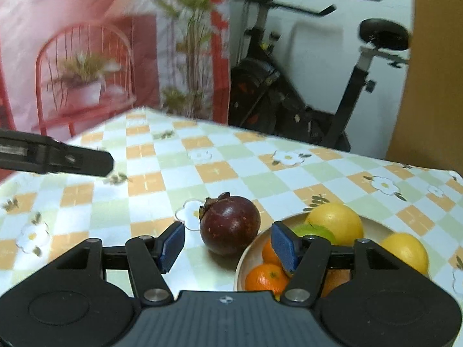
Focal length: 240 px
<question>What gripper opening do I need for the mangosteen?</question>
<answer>The width of the mangosteen is 2.3 in.</answer>
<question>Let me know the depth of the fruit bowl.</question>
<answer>The distance from the camera to the fruit bowl is 7.9 in.</answer>
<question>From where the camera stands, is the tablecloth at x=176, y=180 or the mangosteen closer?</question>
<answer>Between the tablecloth and the mangosteen, the one closer to the camera is the mangosteen.</answer>
